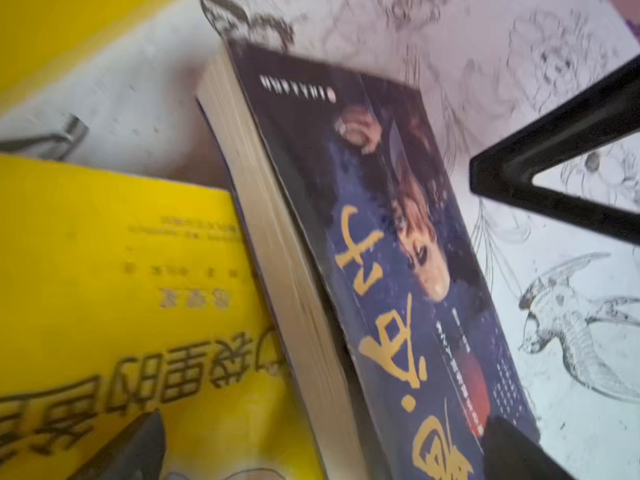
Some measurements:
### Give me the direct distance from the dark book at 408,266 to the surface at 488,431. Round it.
About 0.08m.

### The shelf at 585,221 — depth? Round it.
Not visible.

